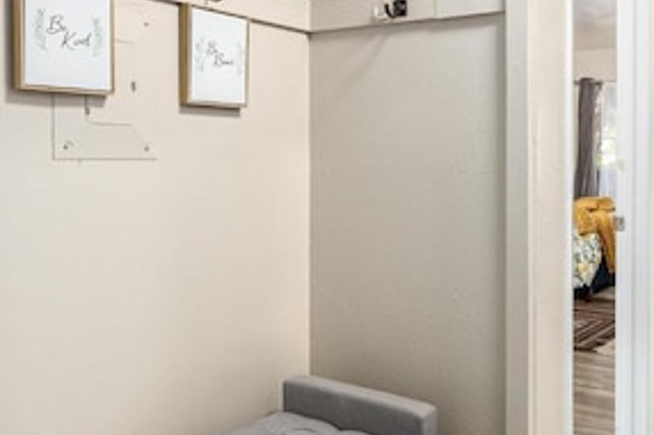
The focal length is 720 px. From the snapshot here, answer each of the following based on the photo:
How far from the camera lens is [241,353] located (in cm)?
208

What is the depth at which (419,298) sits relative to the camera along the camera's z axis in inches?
79.7

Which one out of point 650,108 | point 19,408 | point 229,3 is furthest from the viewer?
point 650,108

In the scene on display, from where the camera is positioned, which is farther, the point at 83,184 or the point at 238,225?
the point at 238,225

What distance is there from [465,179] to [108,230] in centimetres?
89

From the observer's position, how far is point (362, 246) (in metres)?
2.15

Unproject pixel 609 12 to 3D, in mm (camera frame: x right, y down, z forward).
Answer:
(2374, -1726, 5749)

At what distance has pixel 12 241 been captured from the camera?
161 centimetres

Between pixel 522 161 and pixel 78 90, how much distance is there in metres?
1.03

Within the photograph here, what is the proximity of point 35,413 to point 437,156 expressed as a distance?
1.12 meters

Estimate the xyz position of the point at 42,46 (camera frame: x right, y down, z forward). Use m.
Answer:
(-0.58, -0.36, 1.62)

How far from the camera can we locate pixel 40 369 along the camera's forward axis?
5.47 feet

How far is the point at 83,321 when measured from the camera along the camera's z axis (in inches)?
68.4

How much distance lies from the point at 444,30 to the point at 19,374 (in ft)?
4.24

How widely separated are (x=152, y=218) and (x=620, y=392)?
1954 mm

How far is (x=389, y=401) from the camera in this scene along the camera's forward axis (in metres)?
1.85

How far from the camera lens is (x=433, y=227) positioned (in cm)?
199

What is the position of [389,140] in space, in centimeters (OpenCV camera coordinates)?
(19, -22, 207)

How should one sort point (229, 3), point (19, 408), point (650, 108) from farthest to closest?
point (650, 108), point (229, 3), point (19, 408)

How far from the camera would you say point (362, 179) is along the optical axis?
7.01 feet

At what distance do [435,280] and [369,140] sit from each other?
0.45 metres

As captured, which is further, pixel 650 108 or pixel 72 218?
pixel 650 108

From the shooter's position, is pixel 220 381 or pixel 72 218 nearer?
pixel 72 218
